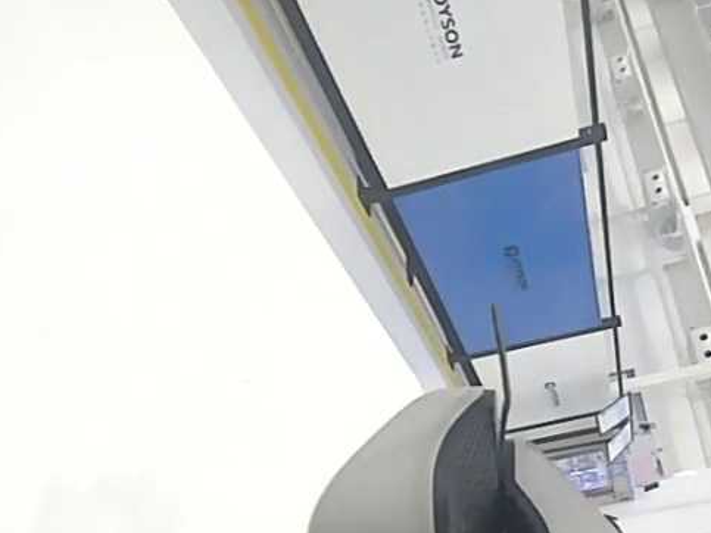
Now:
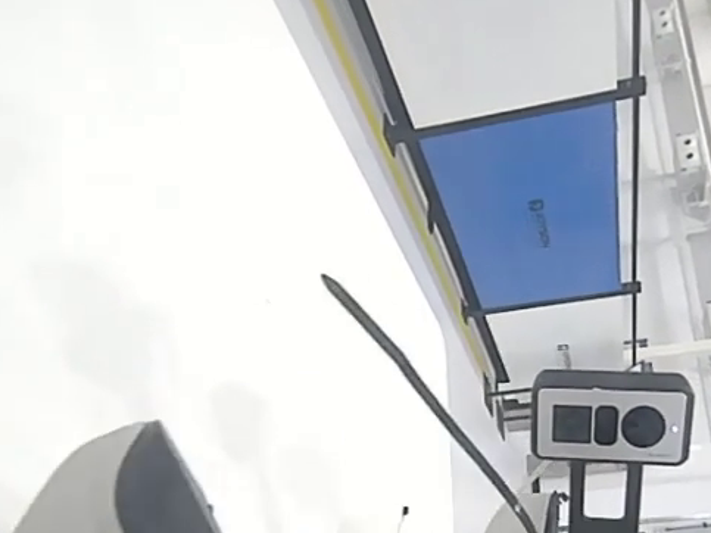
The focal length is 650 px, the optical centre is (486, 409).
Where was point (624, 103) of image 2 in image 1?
[588, 149]
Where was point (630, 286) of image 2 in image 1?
[610, 320]
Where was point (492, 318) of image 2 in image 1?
[478, 363]
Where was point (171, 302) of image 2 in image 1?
[159, 400]
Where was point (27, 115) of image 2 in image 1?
[20, 253]
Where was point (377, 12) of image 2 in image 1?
[345, 83]
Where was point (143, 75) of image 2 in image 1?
[123, 198]
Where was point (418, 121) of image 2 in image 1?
[391, 181]
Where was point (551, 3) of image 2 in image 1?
[509, 63]
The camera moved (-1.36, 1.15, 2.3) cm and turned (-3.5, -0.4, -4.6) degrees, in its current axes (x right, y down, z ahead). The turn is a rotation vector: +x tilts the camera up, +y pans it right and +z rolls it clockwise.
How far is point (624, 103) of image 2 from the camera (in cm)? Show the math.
In image 1: (588, 149)
Lens distortion: small
Corrected for the turn = (588, 149) rotated by (3.5, 0.4, 4.6) degrees = (618, 111)
Parallax in y = 111 - 103 = 8 px, too small to triangulate
Depth ≈ 199.7 cm
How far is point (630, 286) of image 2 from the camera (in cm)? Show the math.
In image 1: (610, 320)
Lens distortion: small
Corrected for the turn = (610, 320) rotated by (3.5, 0.4, 4.6) degrees = (624, 290)
Parallax in x = 624 - 630 = -6 px, too small to triangulate
Depth ≈ 271.3 cm
